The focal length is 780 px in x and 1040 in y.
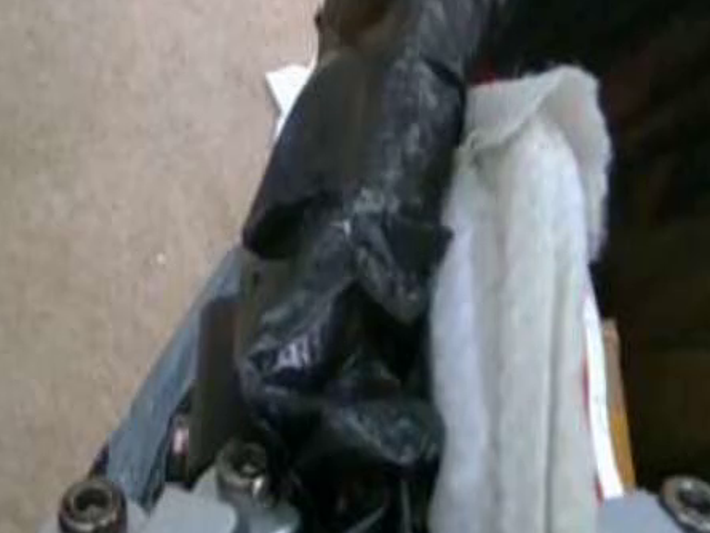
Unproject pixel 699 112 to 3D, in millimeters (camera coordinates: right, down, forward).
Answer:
(85, -28, 203)

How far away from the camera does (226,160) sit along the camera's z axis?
2.163 ft

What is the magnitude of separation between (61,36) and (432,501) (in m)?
0.589

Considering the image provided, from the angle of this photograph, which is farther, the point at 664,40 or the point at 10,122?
the point at 10,122

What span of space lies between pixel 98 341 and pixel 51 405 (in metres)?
0.051

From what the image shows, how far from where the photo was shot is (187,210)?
61.2 centimetres

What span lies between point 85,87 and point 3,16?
0.073 meters

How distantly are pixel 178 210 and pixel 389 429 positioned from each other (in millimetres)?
533

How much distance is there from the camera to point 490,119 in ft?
0.368

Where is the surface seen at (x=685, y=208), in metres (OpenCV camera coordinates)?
(0.090, -0.012, 0.223)

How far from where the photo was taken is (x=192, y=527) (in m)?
0.083

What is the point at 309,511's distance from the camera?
0.096 metres

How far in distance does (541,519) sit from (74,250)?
19.50 inches

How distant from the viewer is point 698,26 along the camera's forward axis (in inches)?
7.29

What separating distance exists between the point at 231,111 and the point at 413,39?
599mm

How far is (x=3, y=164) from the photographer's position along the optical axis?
1.729 feet

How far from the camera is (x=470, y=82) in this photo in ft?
0.369

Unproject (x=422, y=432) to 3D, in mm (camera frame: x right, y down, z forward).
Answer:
(8, 15, 95)

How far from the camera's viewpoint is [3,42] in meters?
0.570

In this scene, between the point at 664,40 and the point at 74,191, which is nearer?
the point at 664,40
